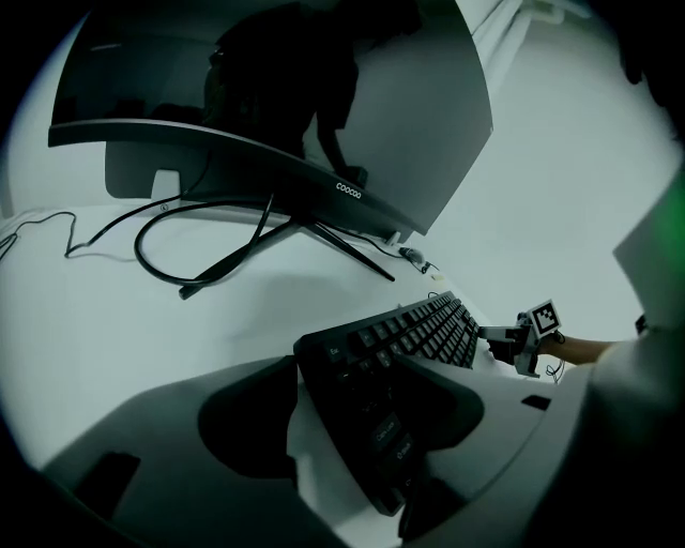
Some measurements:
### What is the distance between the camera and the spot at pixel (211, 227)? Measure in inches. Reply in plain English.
The range from the camera to the spot at pixel (211, 227) is 6.8 inches.

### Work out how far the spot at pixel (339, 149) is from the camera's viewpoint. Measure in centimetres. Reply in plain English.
Looking through the camera, the spot at pixel (339, 149) is about 15.0 centimetres away.

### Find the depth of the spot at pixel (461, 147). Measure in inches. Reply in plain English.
From the viewpoint of this photo, the spot at pixel (461, 147) is 9.3 inches away.

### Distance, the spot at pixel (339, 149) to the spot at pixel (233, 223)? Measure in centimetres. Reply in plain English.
As the crow flies, the spot at pixel (339, 149) to the spot at pixel (233, 223) is 17.9 centimetres.

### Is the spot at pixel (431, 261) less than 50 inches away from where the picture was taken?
yes

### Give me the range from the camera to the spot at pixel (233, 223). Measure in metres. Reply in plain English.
The distance from the camera to the spot at pixel (233, 223) is 0.206 metres.

